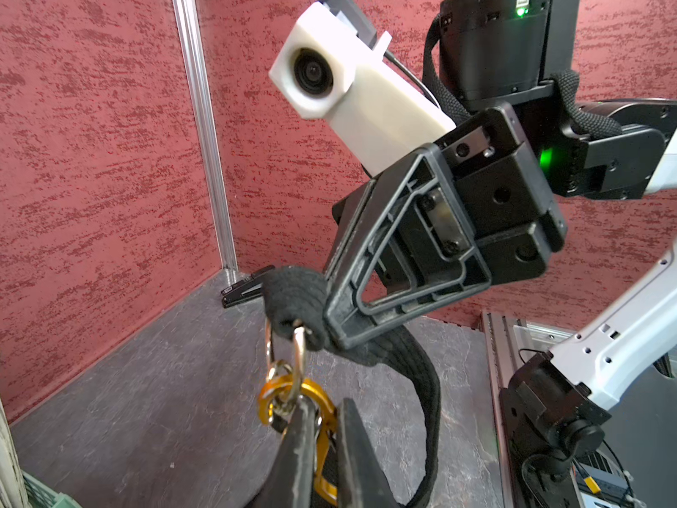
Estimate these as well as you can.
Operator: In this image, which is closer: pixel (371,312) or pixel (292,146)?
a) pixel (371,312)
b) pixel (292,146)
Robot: a
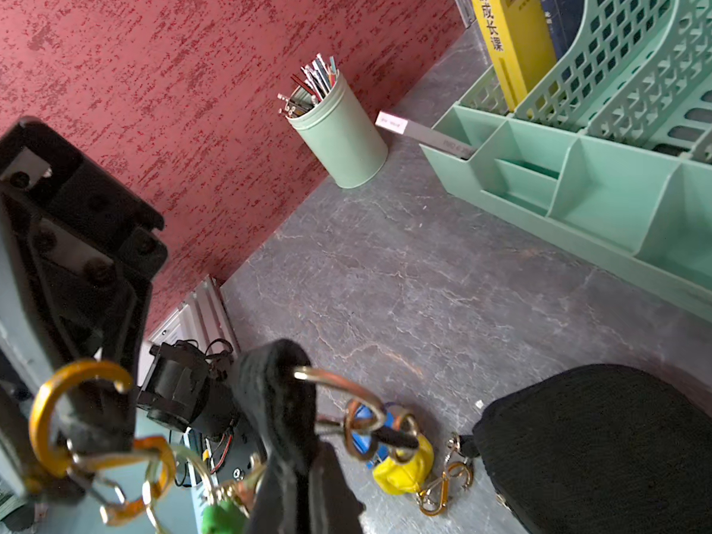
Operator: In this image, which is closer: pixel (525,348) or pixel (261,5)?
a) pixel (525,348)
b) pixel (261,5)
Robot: a
